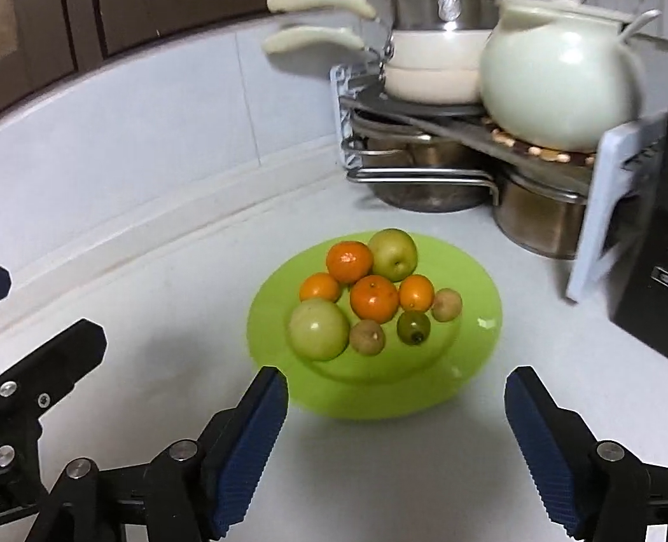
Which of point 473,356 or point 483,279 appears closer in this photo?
point 473,356

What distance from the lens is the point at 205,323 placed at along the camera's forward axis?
38.1 cm

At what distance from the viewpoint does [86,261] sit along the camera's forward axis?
468 mm

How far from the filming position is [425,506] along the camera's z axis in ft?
0.697

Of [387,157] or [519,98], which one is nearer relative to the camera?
[519,98]

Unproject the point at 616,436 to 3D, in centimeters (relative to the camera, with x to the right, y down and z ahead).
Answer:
(19.9, 12.4, 21.2)

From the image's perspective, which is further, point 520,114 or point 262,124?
point 262,124

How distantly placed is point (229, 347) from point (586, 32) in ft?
1.323

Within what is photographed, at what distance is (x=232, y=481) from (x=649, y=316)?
33.8 cm

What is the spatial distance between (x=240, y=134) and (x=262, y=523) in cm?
46.8

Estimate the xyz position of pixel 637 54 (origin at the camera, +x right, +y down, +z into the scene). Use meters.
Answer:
(0.245, -0.185, 0.217)

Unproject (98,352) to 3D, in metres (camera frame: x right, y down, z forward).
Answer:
(-0.091, 0.031, 0.128)

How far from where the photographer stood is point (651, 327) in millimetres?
252

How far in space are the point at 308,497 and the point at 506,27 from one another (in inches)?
15.19

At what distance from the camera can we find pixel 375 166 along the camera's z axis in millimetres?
432

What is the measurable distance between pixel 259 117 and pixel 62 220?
1.024 ft

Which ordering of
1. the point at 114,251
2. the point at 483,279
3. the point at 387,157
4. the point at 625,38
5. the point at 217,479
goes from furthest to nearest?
the point at 114,251, the point at 387,157, the point at 483,279, the point at 625,38, the point at 217,479

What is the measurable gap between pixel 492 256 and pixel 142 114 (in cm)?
46.0

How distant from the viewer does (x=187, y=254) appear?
0.488 metres

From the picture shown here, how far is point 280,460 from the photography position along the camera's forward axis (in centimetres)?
25.6

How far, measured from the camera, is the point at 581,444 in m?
0.068

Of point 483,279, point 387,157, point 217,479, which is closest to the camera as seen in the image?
point 217,479

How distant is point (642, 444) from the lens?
0.198m
